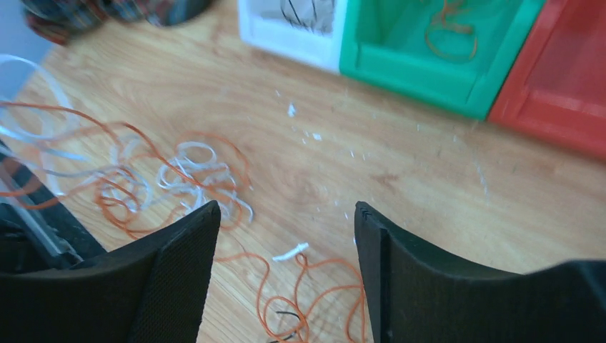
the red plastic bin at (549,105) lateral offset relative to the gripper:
160 millimetres right.
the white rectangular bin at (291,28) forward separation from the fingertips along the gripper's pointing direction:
199 millimetres.
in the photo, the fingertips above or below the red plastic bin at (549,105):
Below.
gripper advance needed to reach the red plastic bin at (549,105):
71 millimetres.
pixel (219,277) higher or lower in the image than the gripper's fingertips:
Lower.
